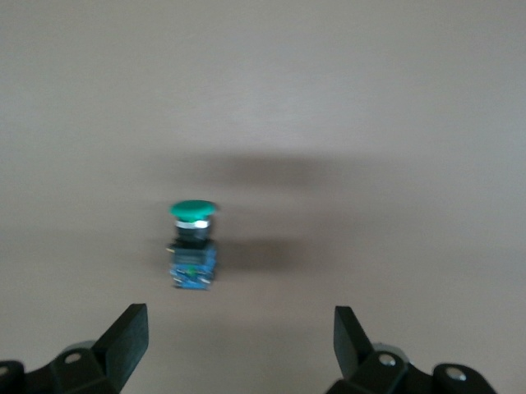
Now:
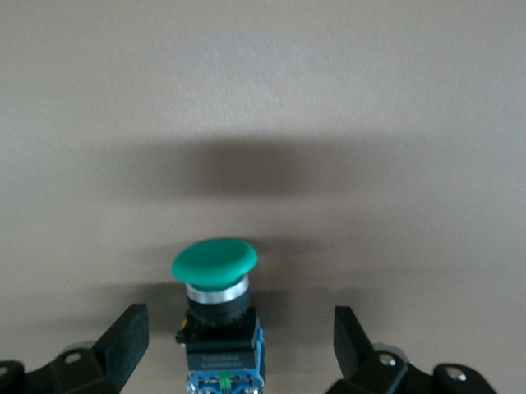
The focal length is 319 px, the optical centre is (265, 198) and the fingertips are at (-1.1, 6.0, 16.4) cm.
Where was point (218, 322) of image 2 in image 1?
[191, 239]
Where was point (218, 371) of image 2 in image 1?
[188, 265]
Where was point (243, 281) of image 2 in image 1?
[208, 221]
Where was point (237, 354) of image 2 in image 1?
[200, 257]
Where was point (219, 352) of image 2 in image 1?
[189, 255]
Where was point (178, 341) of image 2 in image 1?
[167, 248]
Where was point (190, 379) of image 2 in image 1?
[172, 268]
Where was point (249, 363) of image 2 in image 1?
[205, 262]
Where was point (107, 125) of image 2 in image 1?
[146, 137]
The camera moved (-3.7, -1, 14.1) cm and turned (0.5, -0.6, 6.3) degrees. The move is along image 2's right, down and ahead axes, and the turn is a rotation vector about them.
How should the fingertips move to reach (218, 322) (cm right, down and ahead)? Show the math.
Same point in image 1: (191, 239)
Lens distortion: small
Corrected for the turn = (191, 239) rotated by (-0.5, 0.6, -6.3) degrees = (200, 249)
Shift in y = 249 - 322 = -73 px
Pixels from centre = 249 - 198 = 51 px
Depth = (focal length · move down - pixels from centre · move ahead) / shift = (319 · (-1) - 51 · 14.1) / (-73) = (-319 - 719.1) / (-73) = -1038.1 / (-73) = 14.2 cm
Right of the camera = (x - centre x) · depth / focal length = (218 - 265) · 14.2 / 319 = -2.1 cm
Down from the camera = (y - centre y) · depth / focal length = (322 - 198) · 14.2 / 319 = 5.5 cm
From the fingertips = (right, down, depth) - fingertips = (-2.1, 5.5, 14.2) - (-1.1, 6.0, 16.4) = (-1.0, -0.5, -2.2) cm
Would the fingertips close on that exact spot? yes
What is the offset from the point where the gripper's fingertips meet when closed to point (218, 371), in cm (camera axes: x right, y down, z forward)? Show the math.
Same point in image 1: (188, 265)
Lens distortion: small
Corrected for the turn = (188, 265) rotated by (-0.5, 0.6, -6.3) degrees = (199, 276)
Shift in y = 276 - 371 = -95 px
Pixels from centre = 276 - 198 = 78 px
Depth = (focal length · move down - pixels from centre · move ahead) / shift = (319 · (-1) - 78 · 14.1) / (-95) = (-319 - 1099.8) / (-95) = -1418.8 / (-95) = 14.9 cm
Right of the camera = (x - centre x) · depth / focal length = (218 - 265) · 14.9 / 319 = -2.2 cm
Down from the camera = (y - centre y) · depth / focal length = (371 - 198) · 14.9 / 319 = 8.1 cm
From the fingertips = (right, down, depth) - fingertips = (-2.2, 8.1, 14.9) - (-1.1, 6.0, 16.4) = (-1.1, 2.1, -1.5) cm
Would the fingertips close on that exact spot? no
